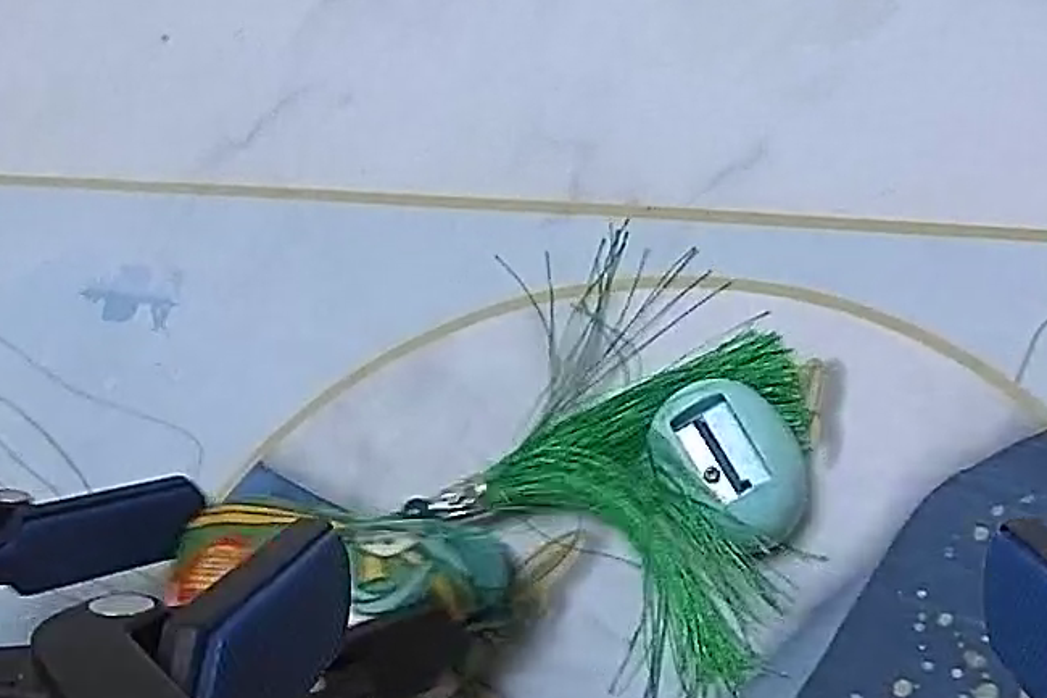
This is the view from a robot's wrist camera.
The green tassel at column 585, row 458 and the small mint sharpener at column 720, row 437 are 3.5cm apart.
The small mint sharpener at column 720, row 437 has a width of 2.4cm.
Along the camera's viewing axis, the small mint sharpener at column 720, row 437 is 25.7cm out.
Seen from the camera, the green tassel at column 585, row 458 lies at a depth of 27.4cm.
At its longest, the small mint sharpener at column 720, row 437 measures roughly 3.9cm.
